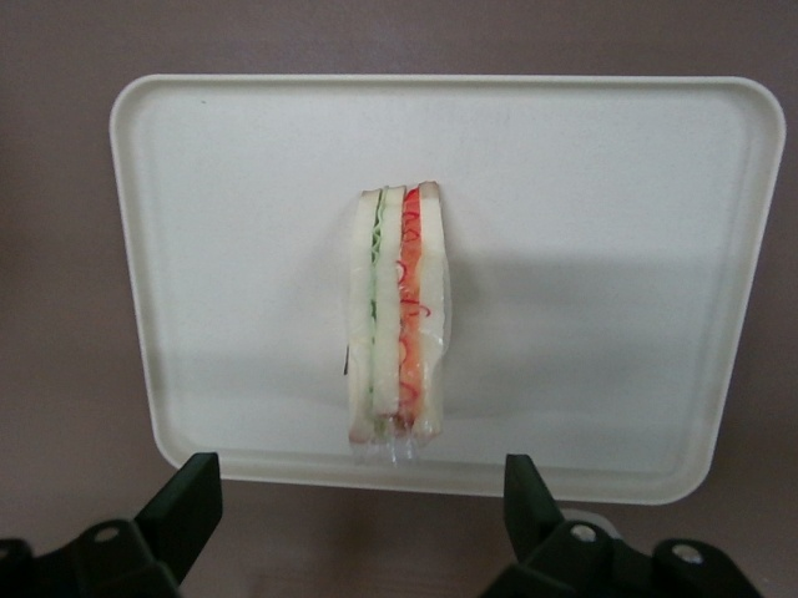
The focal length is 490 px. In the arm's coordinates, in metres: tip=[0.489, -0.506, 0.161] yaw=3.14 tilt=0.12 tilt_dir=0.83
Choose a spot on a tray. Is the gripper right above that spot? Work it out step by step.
Tray: pixel (599, 249)
Spot straight below the gripper: (386, 383)
Offset right in the image ≈ 0.120 m
Offset up in the image ≈ 0.050 m
Image right, in the arm's axes = (cos(yaw), sin(yaw)) = (cos(3.14), sin(3.14)) = (-1.000, 0.002)
Image up, in the arm's axes = (-sin(yaw), cos(yaw)) = (-0.002, -1.000)
Move = offset right × image right + offset up × image up = 0.120 × (-1.000, 0.002) + 0.050 × (-0.002, -1.000) = (-0.120, -0.050) m
Target = tip + move = (0.489, -0.506) + (-0.120, -0.050) = (0.369, -0.556) m
Distance to move = √((-0.120)² + (-0.050)²) = 0.130 m
Lined up (within 0.02 m)? 0.130 ≥ 0.02, so no
